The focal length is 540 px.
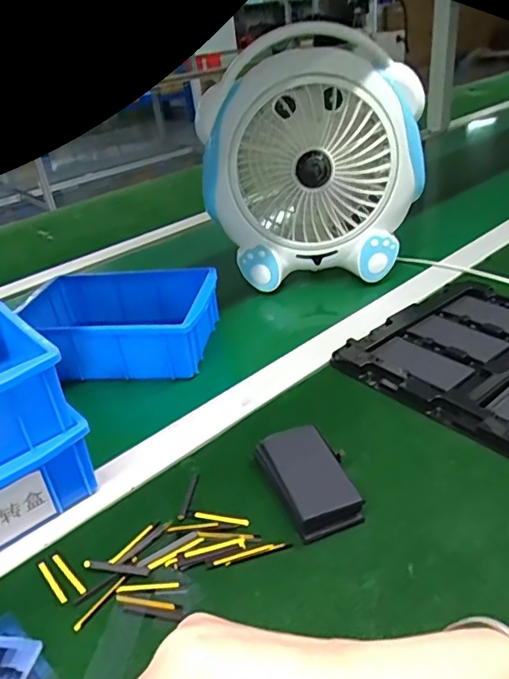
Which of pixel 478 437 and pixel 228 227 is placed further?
pixel 228 227

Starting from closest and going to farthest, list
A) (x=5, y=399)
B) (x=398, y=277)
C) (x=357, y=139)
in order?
1. (x=5, y=399)
2. (x=357, y=139)
3. (x=398, y=277)

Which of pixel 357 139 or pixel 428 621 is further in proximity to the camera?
pixel 357 139

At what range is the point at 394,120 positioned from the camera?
0.624 m

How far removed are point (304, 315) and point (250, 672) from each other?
0.570 metres

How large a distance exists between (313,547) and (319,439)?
0.282ft

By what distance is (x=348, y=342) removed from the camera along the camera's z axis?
550 millimetres

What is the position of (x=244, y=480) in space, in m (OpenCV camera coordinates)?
(-0.008, 0.107, 0.405)

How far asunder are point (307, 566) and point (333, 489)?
53 millimetres

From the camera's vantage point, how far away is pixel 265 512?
0.378m

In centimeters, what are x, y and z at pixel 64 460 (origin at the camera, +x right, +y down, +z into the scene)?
(-13.4, 8.5, 37.9)

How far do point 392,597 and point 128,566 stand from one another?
0.542ft

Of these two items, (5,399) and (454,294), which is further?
(454,294)

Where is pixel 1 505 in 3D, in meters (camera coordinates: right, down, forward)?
(-0.170, 0.112, 0.362)

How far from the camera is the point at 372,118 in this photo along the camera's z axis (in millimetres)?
609

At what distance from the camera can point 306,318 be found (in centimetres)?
72.8

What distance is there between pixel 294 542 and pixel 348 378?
0.196m

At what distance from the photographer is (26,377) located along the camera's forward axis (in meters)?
0.341

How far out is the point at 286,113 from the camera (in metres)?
0.613

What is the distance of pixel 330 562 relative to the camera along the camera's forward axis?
0.339m

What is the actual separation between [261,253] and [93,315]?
0.220 m

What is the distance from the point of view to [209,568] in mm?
345

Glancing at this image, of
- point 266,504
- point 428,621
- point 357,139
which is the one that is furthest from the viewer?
point 357,139
